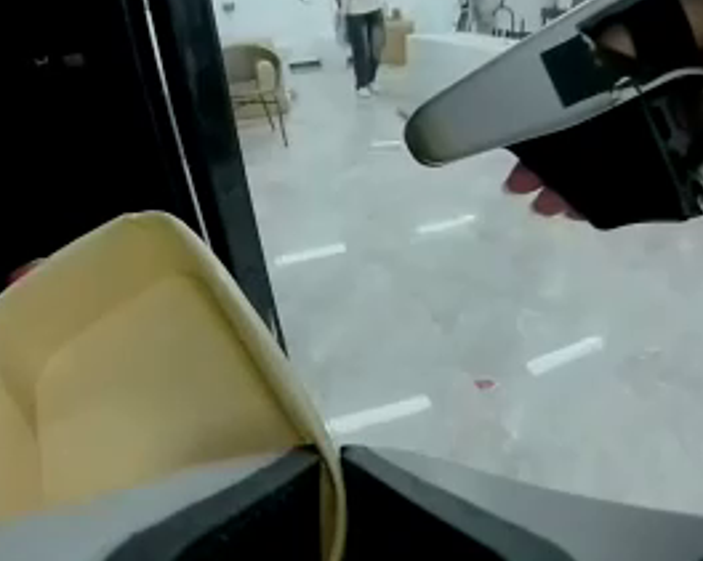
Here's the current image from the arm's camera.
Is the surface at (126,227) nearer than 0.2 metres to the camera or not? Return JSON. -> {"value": true}
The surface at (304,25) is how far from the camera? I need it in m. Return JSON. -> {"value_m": 4.020}
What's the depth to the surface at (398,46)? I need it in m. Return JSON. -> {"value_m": 3.488}
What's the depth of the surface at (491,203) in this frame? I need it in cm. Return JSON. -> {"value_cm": 183.2}
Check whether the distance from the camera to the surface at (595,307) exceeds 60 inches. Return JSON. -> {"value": false}
